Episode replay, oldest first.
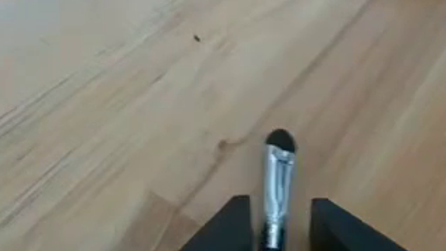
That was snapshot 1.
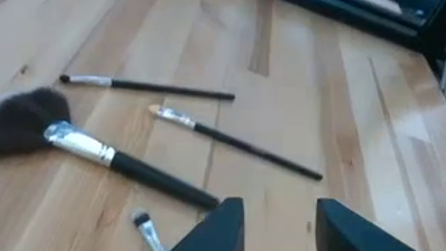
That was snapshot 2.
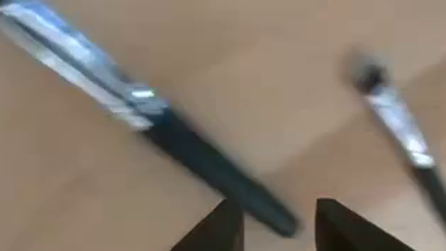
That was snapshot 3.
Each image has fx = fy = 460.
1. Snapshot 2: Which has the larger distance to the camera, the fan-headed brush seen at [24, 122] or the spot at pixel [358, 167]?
the spot at pixel [358, 167]
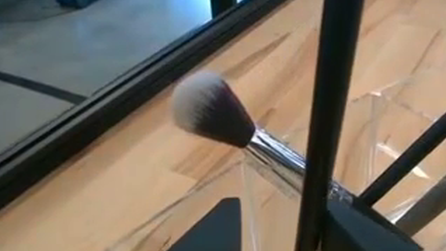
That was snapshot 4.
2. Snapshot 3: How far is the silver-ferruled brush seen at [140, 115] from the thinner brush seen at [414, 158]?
The distance is about 12 cm.
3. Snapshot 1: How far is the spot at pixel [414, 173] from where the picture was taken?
12 cm.
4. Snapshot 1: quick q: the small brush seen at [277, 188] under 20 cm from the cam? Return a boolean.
True
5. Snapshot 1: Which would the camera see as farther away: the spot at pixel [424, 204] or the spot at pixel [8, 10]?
My answer is the spot at pixel [8, 10].
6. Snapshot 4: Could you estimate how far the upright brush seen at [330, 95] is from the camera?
Around 8 cm.
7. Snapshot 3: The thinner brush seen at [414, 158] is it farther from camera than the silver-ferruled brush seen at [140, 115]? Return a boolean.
True
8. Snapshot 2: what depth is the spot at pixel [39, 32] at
Somewhere near 38 cm.
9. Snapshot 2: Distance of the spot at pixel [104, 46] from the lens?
I'd say 39 cm.
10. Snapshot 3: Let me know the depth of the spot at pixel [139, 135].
14 cm or so.
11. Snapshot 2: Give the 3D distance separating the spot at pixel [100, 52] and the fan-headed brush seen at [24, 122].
Straight line: 12 cm.
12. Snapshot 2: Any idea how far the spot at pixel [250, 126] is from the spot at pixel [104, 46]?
They're about 14 cm apart.
